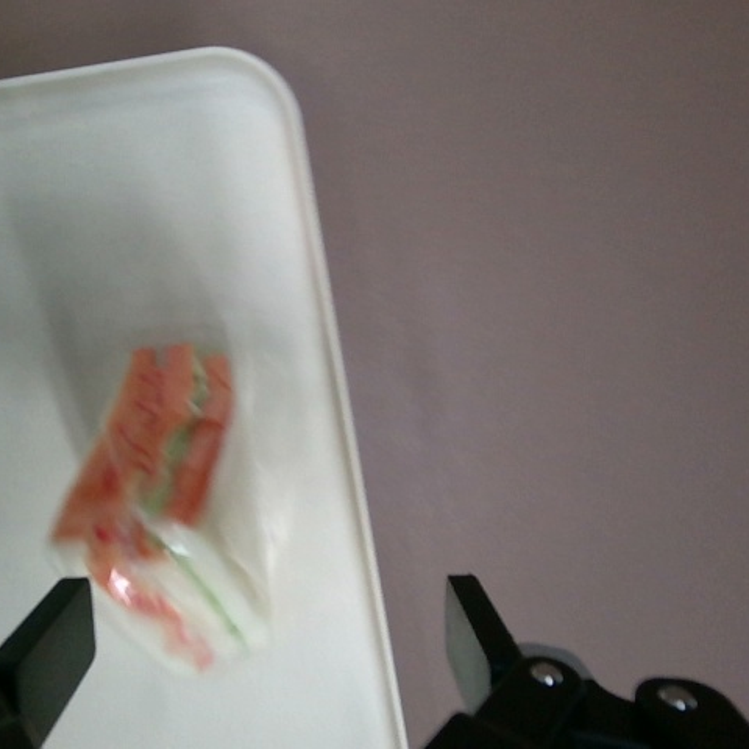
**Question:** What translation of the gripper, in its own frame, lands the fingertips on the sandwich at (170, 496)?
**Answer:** 36 mm to the left / 9 mm up / 39 mm forward

